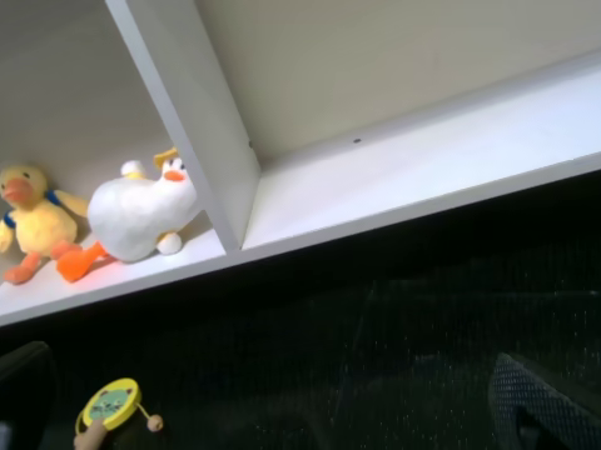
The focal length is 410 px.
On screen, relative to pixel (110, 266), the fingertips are lower.
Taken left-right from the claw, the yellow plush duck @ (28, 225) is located 25.1 cm to the left.
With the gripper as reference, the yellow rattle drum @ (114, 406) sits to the left.
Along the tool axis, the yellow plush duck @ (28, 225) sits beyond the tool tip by 32.3 cm.
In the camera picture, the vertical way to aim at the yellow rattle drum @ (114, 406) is down.
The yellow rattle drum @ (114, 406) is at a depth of 33.8 cm.
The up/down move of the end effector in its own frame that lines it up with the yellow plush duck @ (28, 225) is 13.3 cm down.
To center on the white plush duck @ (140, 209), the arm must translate left.
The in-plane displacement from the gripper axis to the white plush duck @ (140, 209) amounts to 9.9 cm to the left and 7.4 cm down.
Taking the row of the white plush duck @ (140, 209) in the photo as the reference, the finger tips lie below it.
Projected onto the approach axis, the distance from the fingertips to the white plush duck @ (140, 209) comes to 24.4 cm.
